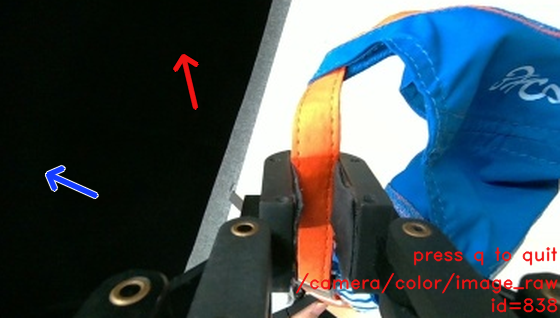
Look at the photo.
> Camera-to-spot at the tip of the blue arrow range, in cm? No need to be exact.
97cm or so.
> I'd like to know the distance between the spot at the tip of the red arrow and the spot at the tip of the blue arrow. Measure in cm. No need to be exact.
I get 54cm.
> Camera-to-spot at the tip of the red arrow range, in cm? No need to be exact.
Roughly 105cm.
